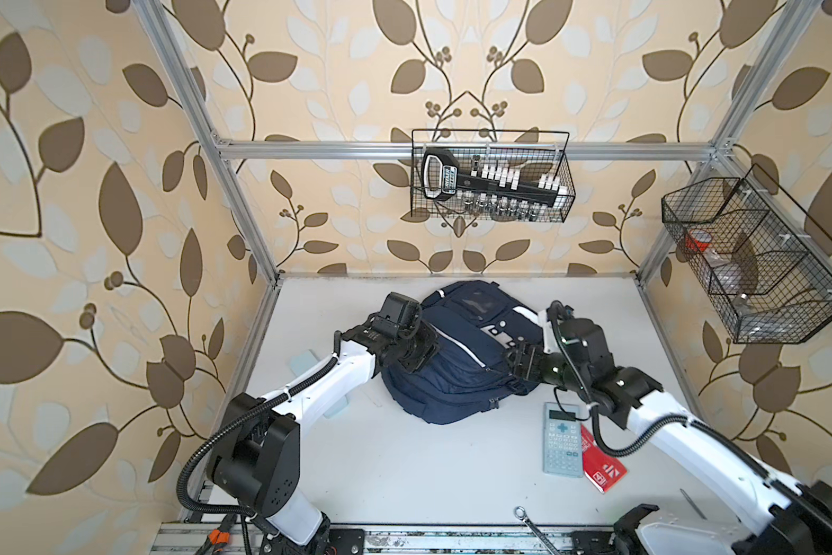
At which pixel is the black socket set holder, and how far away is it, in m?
(442, 177), 0.876 m
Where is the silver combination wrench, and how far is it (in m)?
(520, 512), 0.800 m
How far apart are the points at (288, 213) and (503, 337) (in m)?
0.69
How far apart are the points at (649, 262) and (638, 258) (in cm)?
3.1
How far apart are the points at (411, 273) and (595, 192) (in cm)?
58.0
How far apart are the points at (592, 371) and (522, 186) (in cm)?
44.5
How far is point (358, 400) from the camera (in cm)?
96.1
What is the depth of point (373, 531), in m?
0.79
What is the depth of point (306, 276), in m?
1.24
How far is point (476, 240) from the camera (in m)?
1.16
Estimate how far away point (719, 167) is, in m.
0.92
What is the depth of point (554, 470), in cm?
84.0
